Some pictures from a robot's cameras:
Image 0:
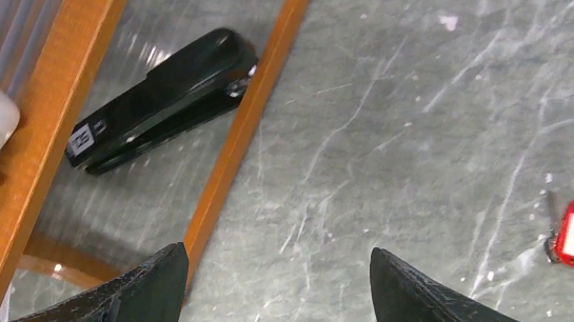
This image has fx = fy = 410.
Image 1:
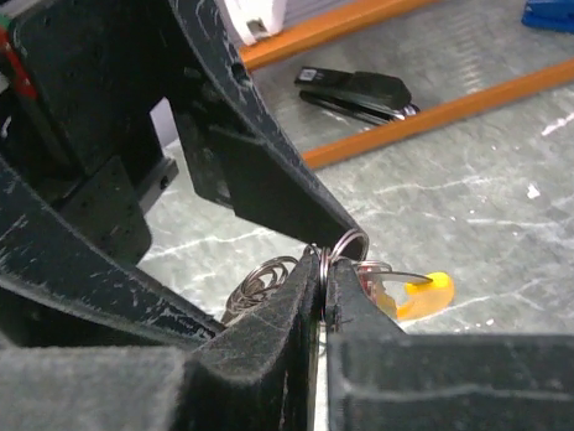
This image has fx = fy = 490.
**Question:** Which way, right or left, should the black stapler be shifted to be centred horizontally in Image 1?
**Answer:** Left.

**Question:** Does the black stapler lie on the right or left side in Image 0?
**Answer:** Left.

